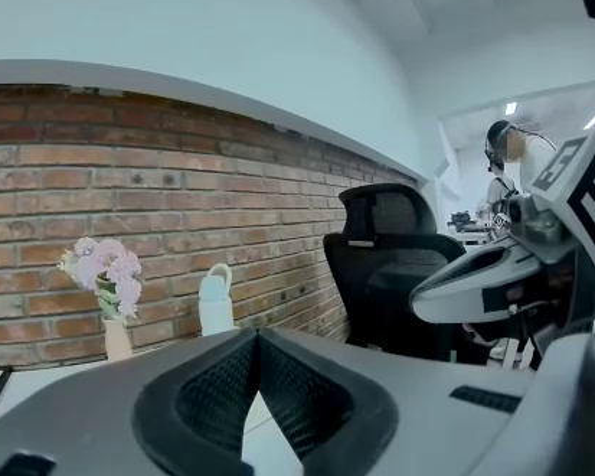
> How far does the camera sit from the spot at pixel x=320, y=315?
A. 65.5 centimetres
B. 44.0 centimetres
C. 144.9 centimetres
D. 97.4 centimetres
D
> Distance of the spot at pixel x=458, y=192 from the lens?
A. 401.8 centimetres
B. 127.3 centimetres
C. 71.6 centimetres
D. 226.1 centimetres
A
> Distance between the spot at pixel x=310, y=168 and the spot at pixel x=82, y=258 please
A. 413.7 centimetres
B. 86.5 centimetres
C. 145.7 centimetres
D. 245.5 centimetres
B
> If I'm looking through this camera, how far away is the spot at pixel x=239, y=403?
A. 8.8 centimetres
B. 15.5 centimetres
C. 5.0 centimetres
A
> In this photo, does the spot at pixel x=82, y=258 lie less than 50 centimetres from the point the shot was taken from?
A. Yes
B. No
A
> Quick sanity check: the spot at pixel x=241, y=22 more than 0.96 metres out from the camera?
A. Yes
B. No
B
